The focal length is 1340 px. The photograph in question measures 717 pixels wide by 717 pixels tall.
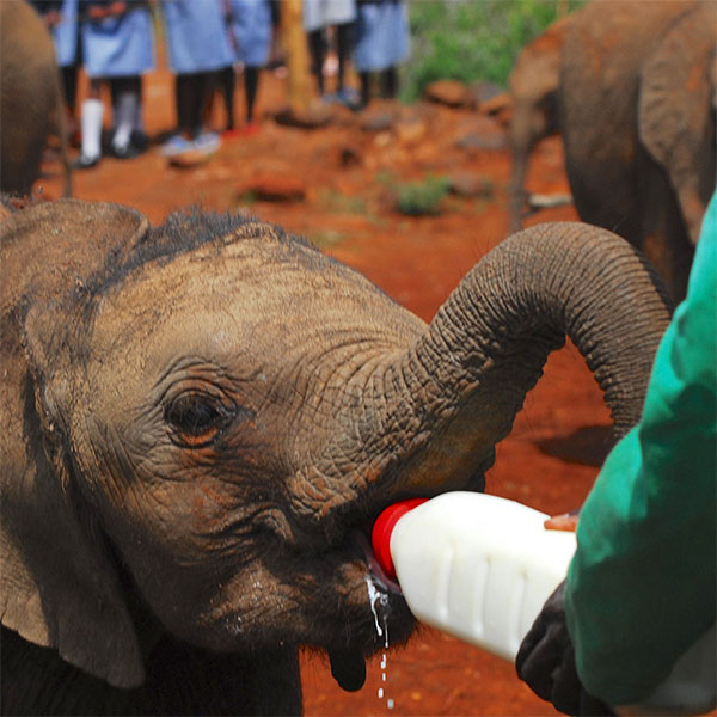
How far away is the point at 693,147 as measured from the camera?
18.3 feet

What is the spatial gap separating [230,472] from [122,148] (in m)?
10.8

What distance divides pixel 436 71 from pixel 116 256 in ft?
39.1

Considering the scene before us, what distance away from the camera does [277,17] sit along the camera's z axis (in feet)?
51.9

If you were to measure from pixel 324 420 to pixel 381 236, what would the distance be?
7.83 metres

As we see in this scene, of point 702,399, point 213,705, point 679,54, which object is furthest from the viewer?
point 679,54

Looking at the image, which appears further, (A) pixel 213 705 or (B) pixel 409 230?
(B) pixel 409 230

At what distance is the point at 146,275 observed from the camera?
2.16 meters

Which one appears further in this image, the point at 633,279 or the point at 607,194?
the point at 607,194

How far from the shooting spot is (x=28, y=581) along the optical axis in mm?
2248

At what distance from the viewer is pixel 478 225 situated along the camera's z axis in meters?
9.88

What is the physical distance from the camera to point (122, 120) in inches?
498

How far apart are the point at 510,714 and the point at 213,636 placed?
1.67 meters

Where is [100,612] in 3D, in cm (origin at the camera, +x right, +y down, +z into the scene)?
(-42, 42, 221)

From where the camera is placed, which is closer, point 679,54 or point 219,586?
point 219,586

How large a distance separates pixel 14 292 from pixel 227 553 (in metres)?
0.62

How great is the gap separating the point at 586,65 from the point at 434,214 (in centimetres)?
364

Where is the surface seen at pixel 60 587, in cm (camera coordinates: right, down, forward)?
(-50, 38, 223)

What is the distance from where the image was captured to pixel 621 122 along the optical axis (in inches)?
247

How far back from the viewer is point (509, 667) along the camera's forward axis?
3.84 metres

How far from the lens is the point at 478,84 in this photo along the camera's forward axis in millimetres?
12969

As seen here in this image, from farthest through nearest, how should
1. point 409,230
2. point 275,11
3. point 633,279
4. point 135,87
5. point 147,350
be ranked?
point 275,11, point 135,87, point 409,230, point 147,350, point 633,279

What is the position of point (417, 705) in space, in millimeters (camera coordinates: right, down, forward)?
(160, 938, 3629)
